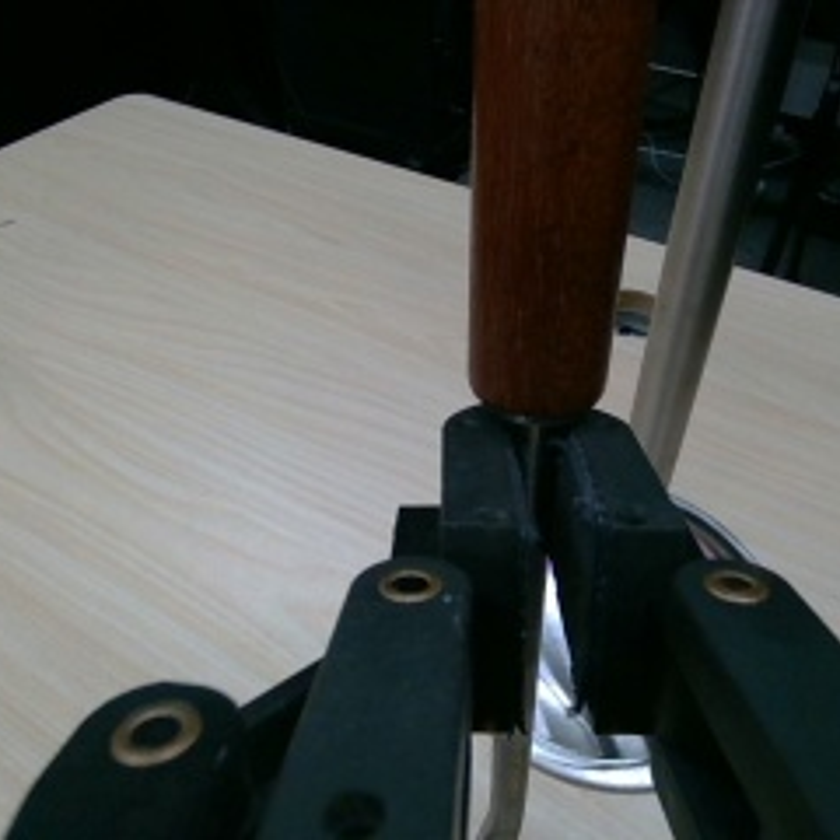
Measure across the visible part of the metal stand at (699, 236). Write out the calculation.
Actual span ≈ 1.7 cm
Endpoints: (669, 230), (734, 244)
Span in pixels = sqrt((734 - 669)^2 + (244 - 230)^2) = 66 px
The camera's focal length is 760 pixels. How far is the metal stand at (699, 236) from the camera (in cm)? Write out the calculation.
Depth = focal length * actual span / span in pixels = 760 * 1.7 / 66 = 19.6 cm
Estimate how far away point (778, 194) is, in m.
1.741
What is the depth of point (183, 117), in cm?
68.8
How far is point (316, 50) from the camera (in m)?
1.680
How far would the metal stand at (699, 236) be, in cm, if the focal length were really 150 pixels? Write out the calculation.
Depth = focal length * actual span / span in pixels = 150 * 1.7 / 66 = 3.9 cm
